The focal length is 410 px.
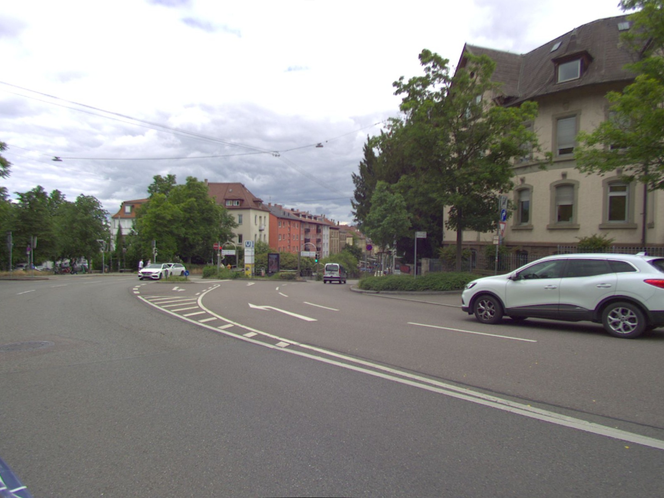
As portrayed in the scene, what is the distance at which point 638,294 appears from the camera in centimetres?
784

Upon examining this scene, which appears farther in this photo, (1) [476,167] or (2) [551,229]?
(2) [551,229]

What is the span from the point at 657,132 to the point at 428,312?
736 cm

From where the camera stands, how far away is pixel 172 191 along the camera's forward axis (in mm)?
66215

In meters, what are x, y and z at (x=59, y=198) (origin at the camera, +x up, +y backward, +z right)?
(8.51, -69.89, -47.46)

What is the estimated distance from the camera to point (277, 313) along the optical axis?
12.0 meters

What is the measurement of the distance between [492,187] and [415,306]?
9347mm

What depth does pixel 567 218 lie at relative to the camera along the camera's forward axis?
2818 cm

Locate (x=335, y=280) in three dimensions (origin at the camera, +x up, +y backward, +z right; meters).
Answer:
(-2.66, -36.02, 0.22)

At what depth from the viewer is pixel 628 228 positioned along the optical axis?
70.4ft

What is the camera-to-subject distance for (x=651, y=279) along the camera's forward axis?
7789 mm

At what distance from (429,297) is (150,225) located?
126 ft

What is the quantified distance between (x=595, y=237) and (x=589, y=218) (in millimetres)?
1320

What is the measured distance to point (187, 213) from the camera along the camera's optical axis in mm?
53544

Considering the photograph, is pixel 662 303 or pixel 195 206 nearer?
pixel 662 303

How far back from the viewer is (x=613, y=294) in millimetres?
8129

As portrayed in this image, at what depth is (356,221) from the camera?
1411 inches

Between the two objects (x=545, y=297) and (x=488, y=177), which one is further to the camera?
(x=488, y=177)

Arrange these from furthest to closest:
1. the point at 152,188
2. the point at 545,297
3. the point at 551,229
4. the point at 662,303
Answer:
the point at 152,188, the point at 551,229, the point at 545,297, the point at 662,303

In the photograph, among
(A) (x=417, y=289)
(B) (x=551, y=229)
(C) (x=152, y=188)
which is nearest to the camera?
(A) (x=417, y=289)

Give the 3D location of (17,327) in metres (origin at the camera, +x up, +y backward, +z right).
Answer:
(-1.70, -8.95, -7.05)

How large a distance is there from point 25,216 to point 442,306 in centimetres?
4392

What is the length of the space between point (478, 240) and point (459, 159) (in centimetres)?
800
